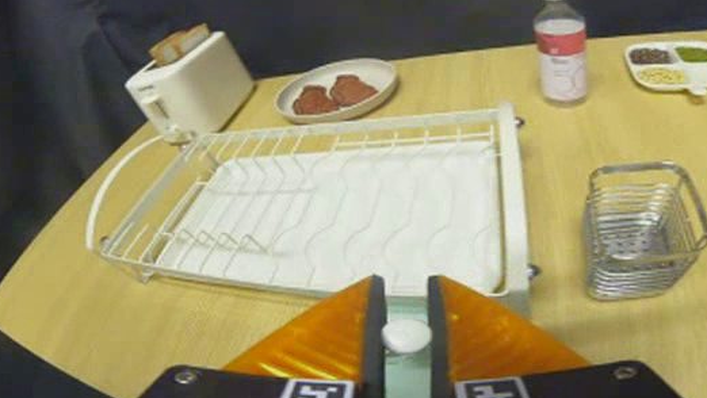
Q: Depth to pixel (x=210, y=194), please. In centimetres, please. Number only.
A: 62.6
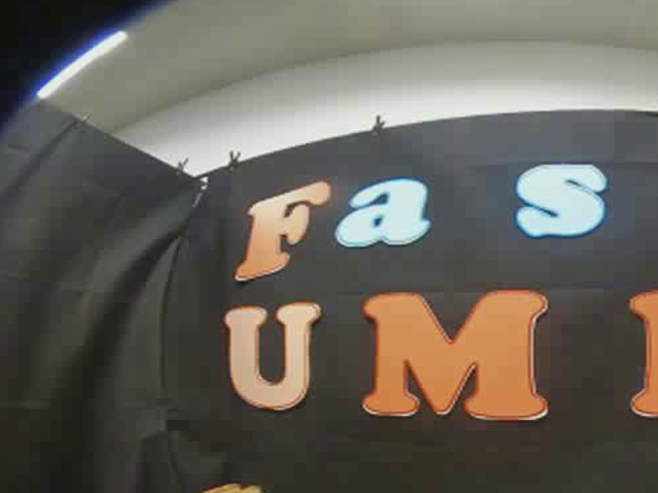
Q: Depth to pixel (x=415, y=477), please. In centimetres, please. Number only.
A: 63.5
